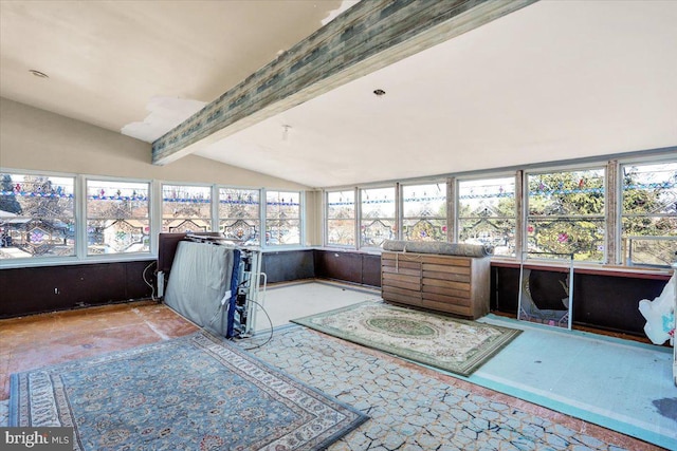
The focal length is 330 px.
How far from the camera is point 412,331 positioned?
14.2ft

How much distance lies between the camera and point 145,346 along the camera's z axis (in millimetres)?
3848

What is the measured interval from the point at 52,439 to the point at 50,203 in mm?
4520

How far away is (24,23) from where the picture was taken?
9.59ft

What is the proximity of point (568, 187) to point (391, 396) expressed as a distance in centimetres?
413

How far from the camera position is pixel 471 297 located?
187 inches

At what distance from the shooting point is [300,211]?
8.62 metres

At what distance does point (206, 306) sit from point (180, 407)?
207 centimetres

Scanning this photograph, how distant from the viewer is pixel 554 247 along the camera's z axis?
5.04m

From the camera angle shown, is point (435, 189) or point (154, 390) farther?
point (435, 189)

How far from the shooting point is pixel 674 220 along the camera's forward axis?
4082mm

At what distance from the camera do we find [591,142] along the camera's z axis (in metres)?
4.06

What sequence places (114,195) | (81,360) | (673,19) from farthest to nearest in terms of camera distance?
(114,195), (81,360), (673,19)

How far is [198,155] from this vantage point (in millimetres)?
6840

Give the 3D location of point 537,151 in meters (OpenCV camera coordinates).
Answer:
(2.71, -1.01, 4.55)

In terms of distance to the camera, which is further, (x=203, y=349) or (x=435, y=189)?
(x=435, y=189)

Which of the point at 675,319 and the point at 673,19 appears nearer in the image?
the point at 673,19

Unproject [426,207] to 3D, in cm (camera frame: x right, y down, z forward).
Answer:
(173, -35, 655)

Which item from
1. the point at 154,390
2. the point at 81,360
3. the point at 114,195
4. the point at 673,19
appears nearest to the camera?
the point at 673,19

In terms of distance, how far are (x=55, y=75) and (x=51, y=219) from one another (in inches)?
101

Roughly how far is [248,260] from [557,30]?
3.75 meters

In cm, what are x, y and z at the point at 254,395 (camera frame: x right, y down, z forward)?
(-70, 141, 277)

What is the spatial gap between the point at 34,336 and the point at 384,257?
5030 millimetres
